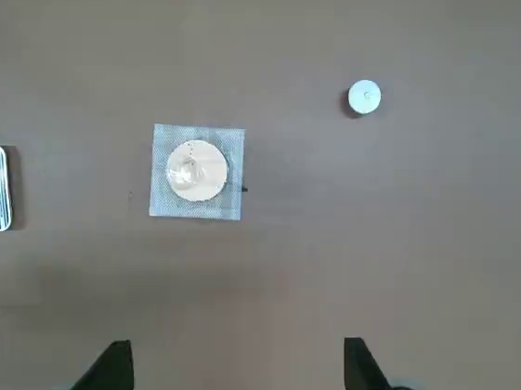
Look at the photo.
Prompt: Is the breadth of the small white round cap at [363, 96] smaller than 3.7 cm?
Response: no

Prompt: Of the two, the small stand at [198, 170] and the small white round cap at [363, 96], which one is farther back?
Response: small white round cap

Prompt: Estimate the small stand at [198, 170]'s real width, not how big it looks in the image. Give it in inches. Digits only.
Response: 3.3

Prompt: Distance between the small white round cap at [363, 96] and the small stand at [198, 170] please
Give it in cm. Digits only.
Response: 29.2

